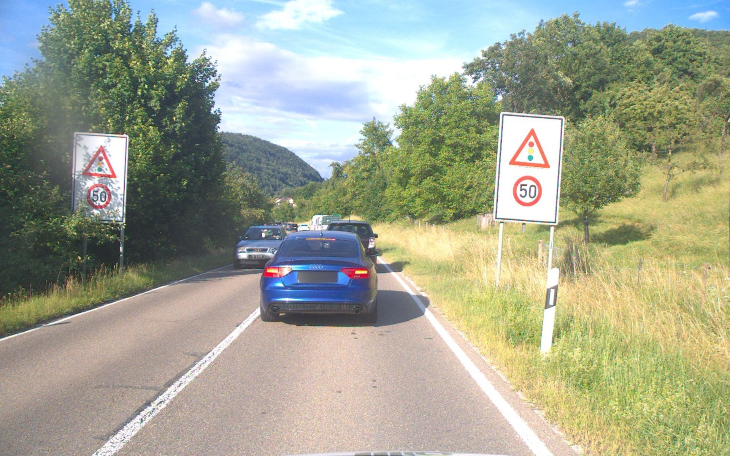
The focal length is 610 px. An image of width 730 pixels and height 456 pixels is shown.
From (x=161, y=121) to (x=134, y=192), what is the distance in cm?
376

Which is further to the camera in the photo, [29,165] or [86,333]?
[29,165]

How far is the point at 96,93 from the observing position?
19115 millimetres

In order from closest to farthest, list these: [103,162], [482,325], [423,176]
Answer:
[482,325]
[103,162]
[423,176]

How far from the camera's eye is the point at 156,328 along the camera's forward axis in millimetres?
8670

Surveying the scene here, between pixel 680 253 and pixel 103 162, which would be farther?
pixel 680 253

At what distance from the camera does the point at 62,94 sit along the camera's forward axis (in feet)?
59.4

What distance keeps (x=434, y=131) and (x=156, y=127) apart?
103ft

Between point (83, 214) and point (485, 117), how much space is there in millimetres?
41343

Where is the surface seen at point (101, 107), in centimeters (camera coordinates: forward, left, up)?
(1874, 823, 341)

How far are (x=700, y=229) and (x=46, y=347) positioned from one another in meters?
22.6

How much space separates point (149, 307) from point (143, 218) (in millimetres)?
7296

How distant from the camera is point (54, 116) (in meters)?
16.9

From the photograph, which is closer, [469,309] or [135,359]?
[135,359]

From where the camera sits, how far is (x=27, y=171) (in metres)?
16.0

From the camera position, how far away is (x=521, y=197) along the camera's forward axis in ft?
39.1

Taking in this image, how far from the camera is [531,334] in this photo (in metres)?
8.23

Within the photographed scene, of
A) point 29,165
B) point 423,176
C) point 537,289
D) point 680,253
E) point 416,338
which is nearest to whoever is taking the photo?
point 537,289

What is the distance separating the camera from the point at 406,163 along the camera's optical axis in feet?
158

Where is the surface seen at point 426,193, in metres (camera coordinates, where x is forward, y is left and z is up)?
(46.97, -4.24, 2.22)

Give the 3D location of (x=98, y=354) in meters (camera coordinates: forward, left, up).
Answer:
(7.03, 3.12, -1.42)

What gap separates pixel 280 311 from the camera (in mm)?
8832

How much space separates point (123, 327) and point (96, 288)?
3876 mm
